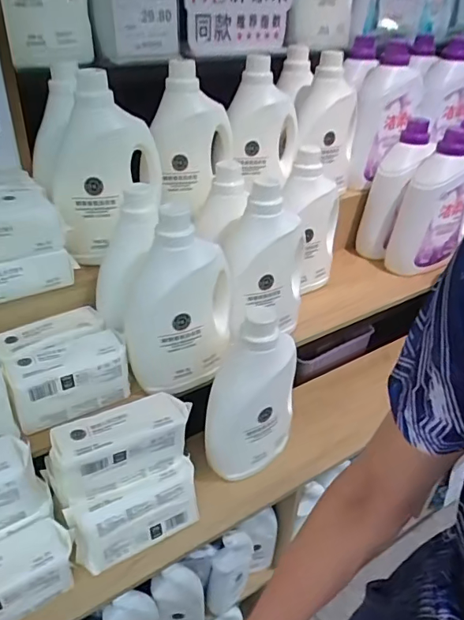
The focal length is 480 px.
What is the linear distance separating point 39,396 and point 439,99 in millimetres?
1350

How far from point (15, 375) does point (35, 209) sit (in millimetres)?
262

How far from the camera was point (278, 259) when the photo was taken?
89.0cm

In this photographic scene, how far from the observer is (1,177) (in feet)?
2.76

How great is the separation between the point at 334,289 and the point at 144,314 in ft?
1.97

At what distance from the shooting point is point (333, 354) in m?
1.26

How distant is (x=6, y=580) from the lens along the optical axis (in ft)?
1.87

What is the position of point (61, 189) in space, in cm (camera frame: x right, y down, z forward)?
(-33.9, -23.9, 96.9)

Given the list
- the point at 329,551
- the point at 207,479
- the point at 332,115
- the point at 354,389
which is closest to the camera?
the point at 329,551

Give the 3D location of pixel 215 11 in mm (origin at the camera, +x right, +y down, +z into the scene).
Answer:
(-43, -765, 1306)

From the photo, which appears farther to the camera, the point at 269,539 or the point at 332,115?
the point at 332,115

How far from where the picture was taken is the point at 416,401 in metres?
0.36

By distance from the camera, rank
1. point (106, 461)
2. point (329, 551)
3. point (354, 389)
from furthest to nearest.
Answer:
point (354, 389), point (106, 461), point (329, 551)

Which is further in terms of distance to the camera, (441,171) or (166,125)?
(441,171)

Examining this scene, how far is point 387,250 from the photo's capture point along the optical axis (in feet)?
4.28

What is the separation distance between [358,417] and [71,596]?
2.124 ft

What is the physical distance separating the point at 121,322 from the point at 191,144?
413mm

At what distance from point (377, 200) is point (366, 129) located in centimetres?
17.9

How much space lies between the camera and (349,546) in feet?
1.41

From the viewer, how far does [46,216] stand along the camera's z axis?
0.77m

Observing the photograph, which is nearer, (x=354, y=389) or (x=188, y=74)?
(x=188, y=74)

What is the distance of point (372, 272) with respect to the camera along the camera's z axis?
51.03 inches

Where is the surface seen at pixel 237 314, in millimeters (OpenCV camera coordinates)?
(10, 10, 890)
